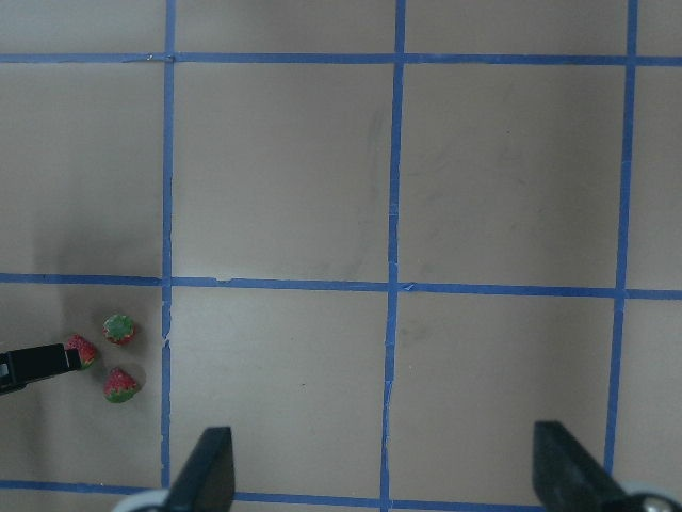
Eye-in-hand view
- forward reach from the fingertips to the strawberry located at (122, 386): 349 mm
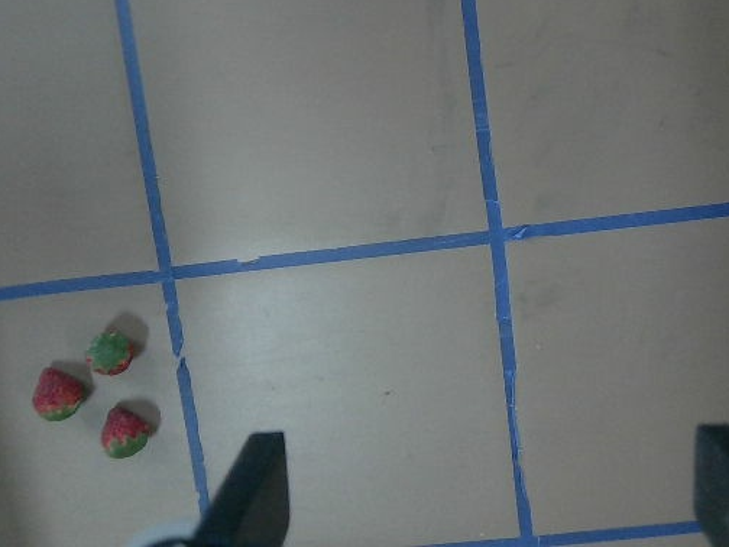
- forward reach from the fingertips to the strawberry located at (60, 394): 317 mm
